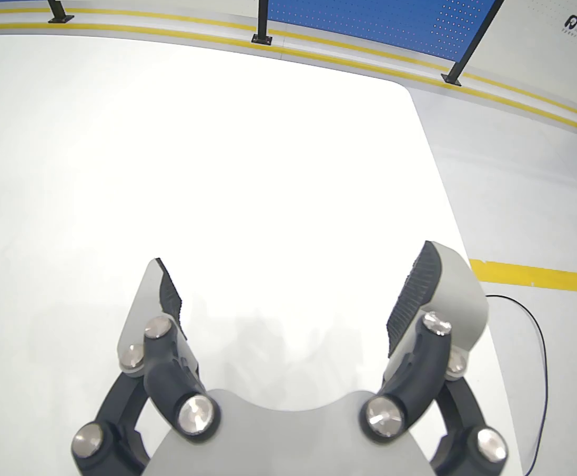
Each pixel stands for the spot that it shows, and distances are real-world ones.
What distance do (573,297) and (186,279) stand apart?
1558mm

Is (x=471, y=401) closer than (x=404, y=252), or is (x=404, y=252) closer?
(x=471, y=401)

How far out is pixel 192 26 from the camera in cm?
172.7

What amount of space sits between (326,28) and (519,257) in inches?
74.48

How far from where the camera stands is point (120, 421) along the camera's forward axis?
0.07 metres

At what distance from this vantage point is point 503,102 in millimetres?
1835

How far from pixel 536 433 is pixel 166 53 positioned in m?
1.41

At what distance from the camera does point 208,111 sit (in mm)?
313

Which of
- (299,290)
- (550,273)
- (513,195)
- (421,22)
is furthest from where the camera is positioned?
(421,22)

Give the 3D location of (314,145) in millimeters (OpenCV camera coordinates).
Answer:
(30, -110, 303)

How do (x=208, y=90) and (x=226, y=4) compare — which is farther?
(x=226, y=4)

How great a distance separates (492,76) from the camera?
192.0cm

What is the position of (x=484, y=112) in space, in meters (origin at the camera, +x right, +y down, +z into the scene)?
(1.459, -0.927, 1.729)

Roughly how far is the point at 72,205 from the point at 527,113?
2890mm

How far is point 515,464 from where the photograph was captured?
0.16 metres

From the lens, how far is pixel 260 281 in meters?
0.21

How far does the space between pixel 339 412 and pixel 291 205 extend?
8.18 inches

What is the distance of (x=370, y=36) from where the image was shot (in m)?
1.73

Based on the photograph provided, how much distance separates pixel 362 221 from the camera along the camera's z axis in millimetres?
253

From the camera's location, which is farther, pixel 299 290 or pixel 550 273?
pixel 550 273

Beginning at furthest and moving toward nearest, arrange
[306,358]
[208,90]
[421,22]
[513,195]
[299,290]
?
[421,22] → [513,195] → [208,90] → [299,290] → [306,358]

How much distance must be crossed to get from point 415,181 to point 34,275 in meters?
0.37

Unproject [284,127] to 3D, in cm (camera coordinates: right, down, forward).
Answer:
(-0.8, -13.8, 31.3)
